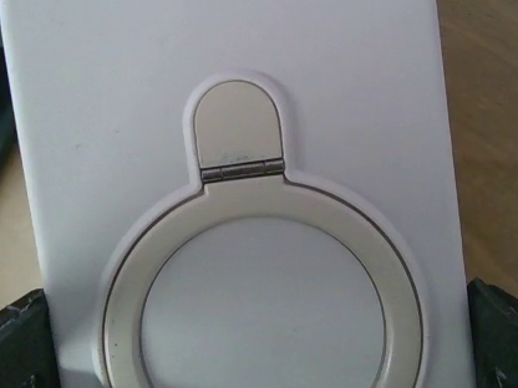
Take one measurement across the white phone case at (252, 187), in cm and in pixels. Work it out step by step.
Real size ~ 7.3 cm
Endpoints: (31, 210), (454, 167)
Size in the image = sqrt((454 - 31)**2 + (210 - 167)**2) = 425 px
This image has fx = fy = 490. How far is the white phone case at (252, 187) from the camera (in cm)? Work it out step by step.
Depth = focal length * real size / size in the image = 490 * 7.3 / 425 = 8.4 cm
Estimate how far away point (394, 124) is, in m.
0.084
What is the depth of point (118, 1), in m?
0.082
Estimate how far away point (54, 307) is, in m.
0.081
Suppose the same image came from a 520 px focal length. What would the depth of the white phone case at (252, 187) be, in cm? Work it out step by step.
Depth = focal length * real size / size in the image = 520 * 7.3 / 425 = 8.9 cm
